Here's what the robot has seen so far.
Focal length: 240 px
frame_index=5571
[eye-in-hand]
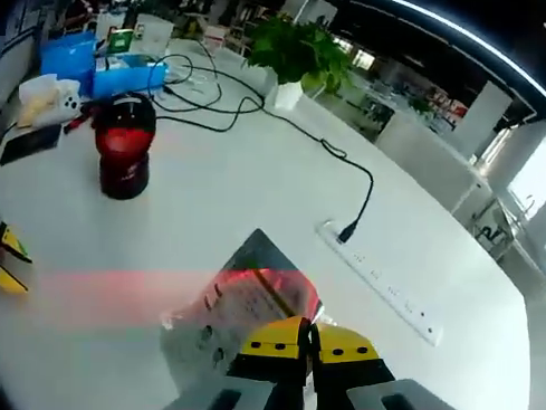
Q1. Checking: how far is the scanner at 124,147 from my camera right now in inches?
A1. 9.9

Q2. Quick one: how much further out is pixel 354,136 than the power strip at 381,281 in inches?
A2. 19.6

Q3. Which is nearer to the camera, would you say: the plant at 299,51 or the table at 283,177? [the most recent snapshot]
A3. table

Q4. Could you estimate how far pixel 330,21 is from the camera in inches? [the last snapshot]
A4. 164.2

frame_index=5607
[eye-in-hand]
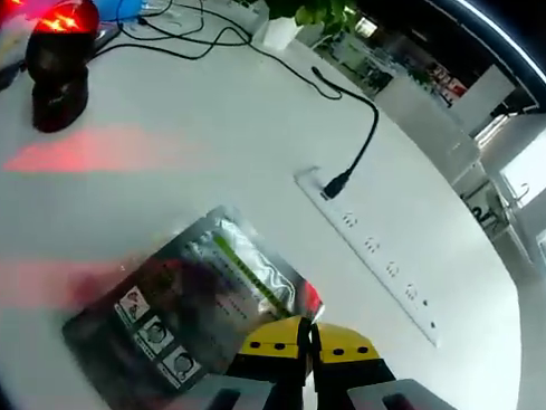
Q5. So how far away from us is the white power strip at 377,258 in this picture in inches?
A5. 10.3

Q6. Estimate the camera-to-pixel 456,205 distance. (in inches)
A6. 20.7

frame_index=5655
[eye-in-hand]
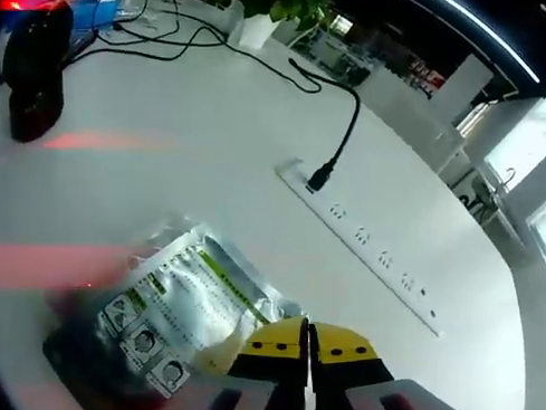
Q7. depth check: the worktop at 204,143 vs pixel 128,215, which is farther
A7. worktop at 204,143

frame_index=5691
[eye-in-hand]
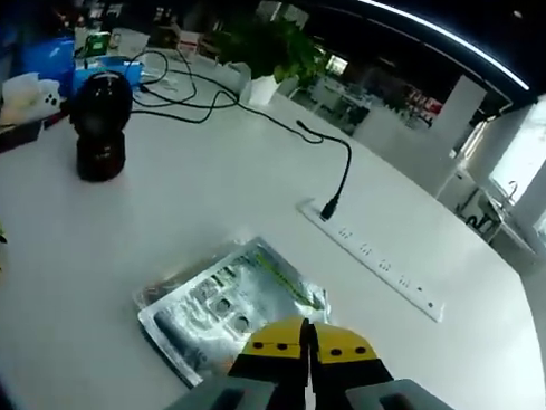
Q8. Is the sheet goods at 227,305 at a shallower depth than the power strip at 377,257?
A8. Yes

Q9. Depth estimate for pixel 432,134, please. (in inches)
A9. 149.4

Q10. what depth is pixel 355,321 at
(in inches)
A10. 9.3

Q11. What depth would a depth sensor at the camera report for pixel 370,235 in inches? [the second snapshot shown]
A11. 11.0

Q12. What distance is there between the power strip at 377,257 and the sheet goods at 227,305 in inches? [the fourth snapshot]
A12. 10.0

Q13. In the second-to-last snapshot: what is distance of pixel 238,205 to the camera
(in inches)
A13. 8.6

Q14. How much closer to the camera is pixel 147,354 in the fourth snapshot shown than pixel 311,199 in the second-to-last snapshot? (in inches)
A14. 4.8

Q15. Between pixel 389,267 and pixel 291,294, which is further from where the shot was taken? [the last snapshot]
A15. pixel 389,267

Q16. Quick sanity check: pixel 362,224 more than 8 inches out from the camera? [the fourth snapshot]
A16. Yes

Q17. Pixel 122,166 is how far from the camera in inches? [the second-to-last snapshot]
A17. 7.3

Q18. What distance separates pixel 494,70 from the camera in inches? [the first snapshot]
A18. 86.7

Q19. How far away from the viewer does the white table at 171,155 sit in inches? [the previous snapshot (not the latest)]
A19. 8.6

